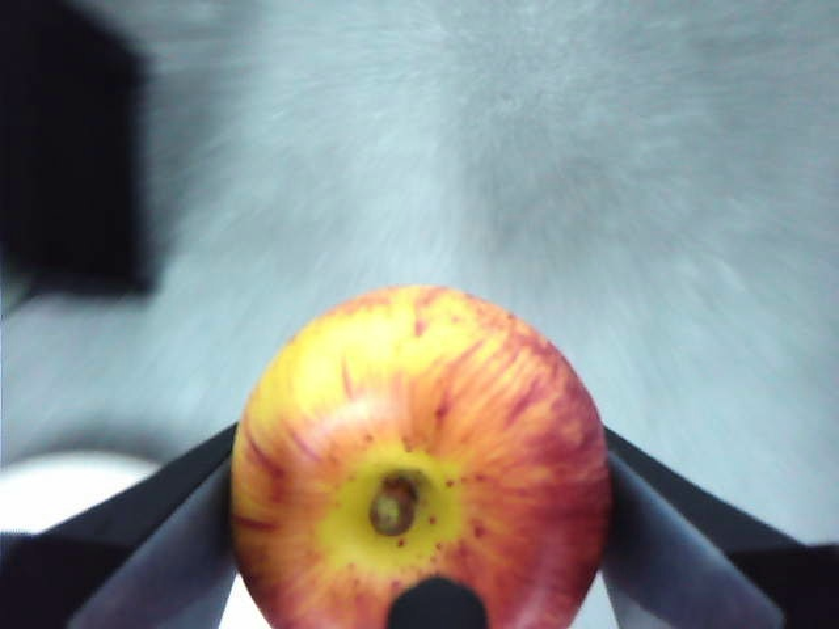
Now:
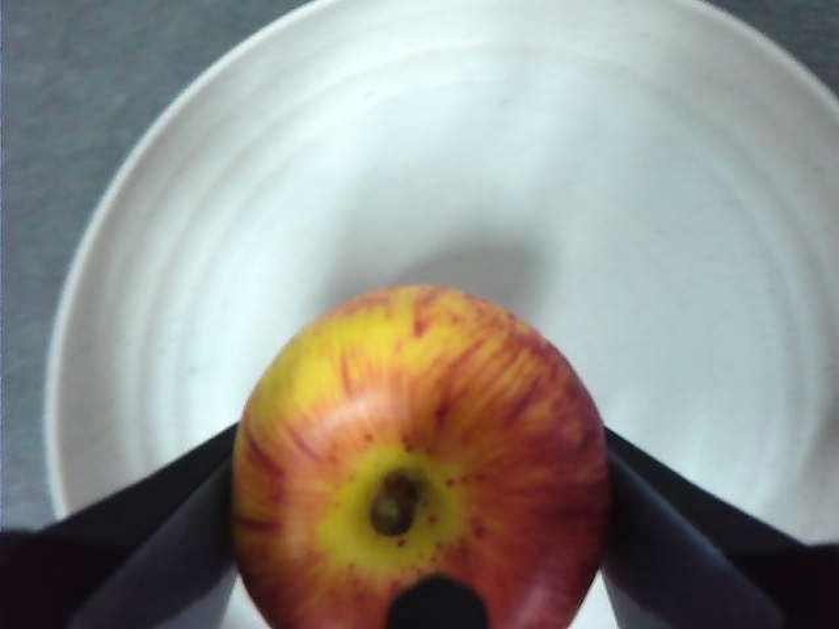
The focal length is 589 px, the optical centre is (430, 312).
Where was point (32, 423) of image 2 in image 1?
out of view
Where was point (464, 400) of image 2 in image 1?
moved
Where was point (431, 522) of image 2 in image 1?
moved
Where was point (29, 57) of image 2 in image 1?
out of view
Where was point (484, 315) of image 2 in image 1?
moved
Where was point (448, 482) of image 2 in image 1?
moved
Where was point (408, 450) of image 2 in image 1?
moved
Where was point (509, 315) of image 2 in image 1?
moved
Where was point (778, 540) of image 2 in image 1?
on the gripper
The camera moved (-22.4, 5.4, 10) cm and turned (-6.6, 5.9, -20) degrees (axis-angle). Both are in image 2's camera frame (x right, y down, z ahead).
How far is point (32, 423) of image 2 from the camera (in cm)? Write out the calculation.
Match in image 1: out of view, so can't triangulate
Depth ≈ 16.0 cm
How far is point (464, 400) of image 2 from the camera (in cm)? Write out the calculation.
Match in image 1: it moved, so can't triangulate
Depth ≈ 8.7 cm
